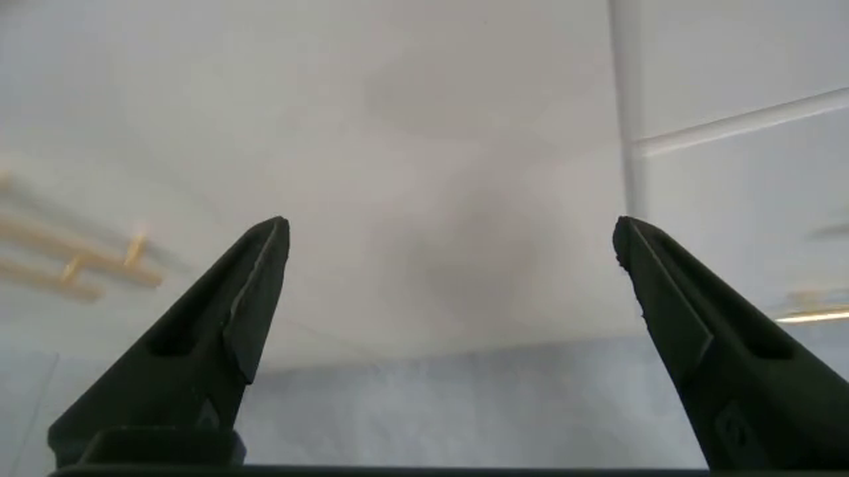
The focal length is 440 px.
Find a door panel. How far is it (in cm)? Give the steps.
Position in the image: (438, 158)
Edge pixels: (32, 184), (621, 184)
Size in the image = 621 − 32 = 589 px
Physical size ≈ 36.5 cm
Depth = focal length × physical size / size in the image = 440 × 36.5 / 589 = 27.3 cm
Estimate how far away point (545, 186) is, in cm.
27.8
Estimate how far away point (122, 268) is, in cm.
36.7
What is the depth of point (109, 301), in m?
0.431
